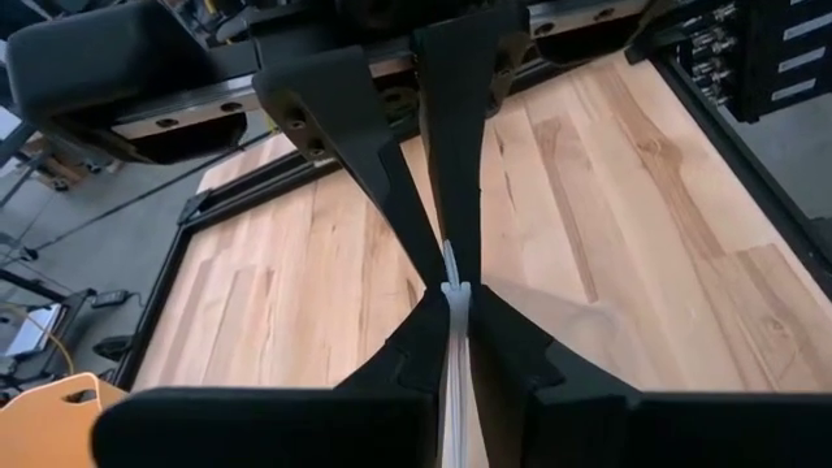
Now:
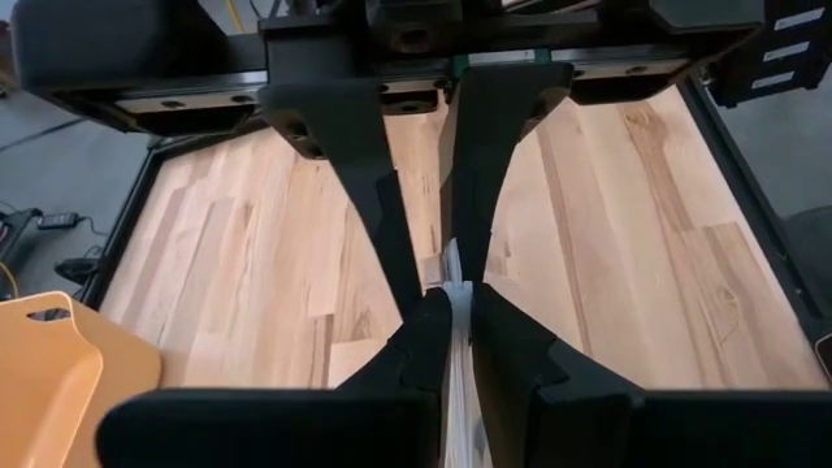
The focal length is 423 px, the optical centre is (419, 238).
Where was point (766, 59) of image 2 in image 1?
[781, 70]
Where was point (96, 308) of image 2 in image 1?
[128, 387]
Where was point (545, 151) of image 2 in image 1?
[556, 187]
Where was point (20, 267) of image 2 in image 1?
[75, 346]
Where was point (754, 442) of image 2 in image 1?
on the gripper
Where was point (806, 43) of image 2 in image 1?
[821, 49]
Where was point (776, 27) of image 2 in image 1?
[785, 37]
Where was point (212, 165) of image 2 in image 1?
[235, 235]
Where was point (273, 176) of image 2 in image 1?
[292, 240]
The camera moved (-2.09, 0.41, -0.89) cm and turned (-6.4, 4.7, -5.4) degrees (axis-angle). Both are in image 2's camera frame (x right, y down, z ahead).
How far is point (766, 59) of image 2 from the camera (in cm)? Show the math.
Match in image 1: (781, 70)
Lens distortion: small
Corrected for the turn = (781, 70) rotated by (6.4, -4.7, 5.4) degrees = (755, 59)
Parallax in x = 755 - 766 = -11 px
Pixels from centre = 755 - 419 = 336 px
Depth = (focal length · move right - pixels from centre · move ahead) / parallax = (423 · (-2.09) - 336 · (-0.89)) / (-11) = (-884.07 - (-299.04)) / (-11) = -585.03 / (-11) = 53.2 cm
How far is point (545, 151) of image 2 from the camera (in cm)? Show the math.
Match in image 1: (556, 187)
Lens distortion: small
Corrected for the turn = (556, 187) rotated by (6.4, -4.7, 5.4) degrees = (527, 152)
Parallax in x = 527 - 545 = -18 px
Pixels from centre = 527 - 419 = 108 px
Depth = (focal length · move right - pixels from centre · move ahead) / parallax = (423 · (-2.09) - 108 · (-0.89)) / (-18) = (-884.07 - (-96.12)) / (-18) = -787.95 / (-18) = 43.8 cm
